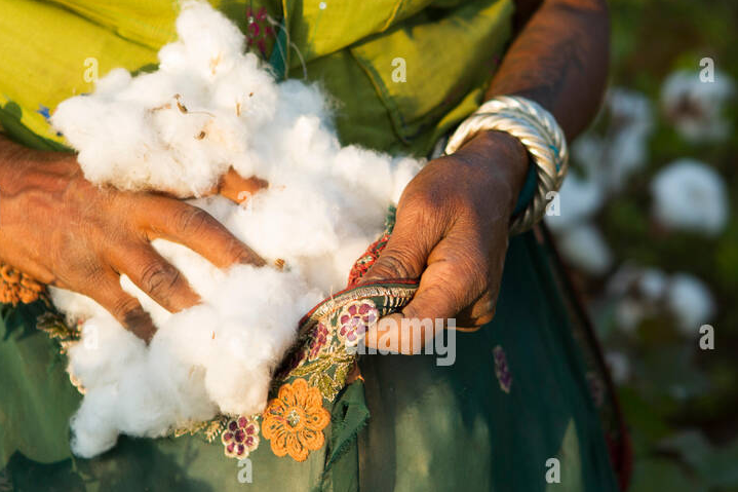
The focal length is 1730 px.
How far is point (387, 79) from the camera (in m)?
0.915
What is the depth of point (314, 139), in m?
0.861
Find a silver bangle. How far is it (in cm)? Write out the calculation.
Location: (533, 141)
Edge pixels: (493, 99), (551, 196)
Size in the image = sqrt((551 - 493)^2 + (196 - 99)^2) = 113 px
True size: about 6.1 cm
Depth = focal length * true size / size in the image = 1730 * 6.1 / 113 = 93.4 cm
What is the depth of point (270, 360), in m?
0.806
